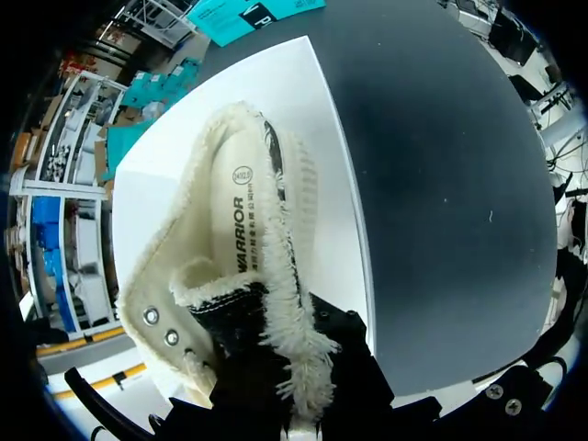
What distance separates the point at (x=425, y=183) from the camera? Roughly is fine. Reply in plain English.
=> Approximately 184mm.
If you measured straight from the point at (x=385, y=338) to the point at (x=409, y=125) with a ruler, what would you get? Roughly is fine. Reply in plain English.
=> Roughly 264mm in a straight line.
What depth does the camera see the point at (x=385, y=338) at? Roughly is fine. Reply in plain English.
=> 192mm, roughly.
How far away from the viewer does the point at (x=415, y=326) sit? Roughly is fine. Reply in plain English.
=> The point at (x=415, y=326) sits about 181mm away.
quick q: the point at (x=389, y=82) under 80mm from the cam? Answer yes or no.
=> No
